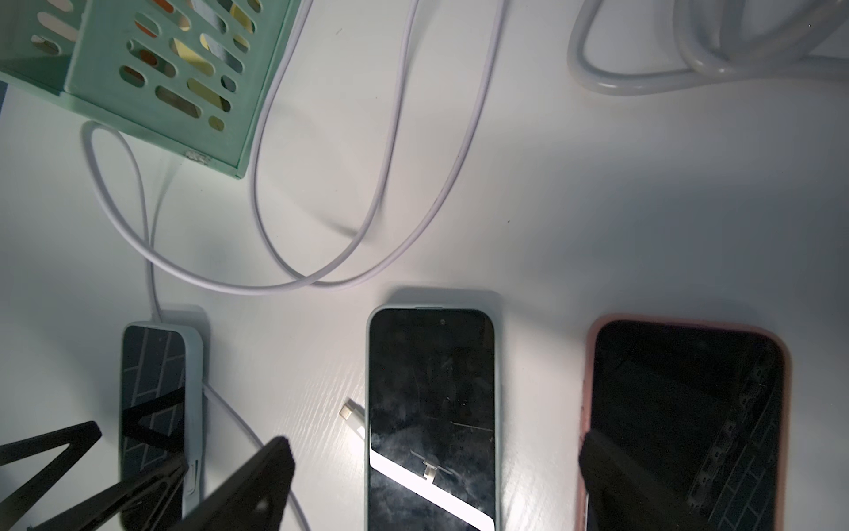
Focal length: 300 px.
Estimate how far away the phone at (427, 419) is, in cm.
16.8
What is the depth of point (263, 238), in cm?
20.8
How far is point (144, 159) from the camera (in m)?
0.248
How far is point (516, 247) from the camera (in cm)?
16.2
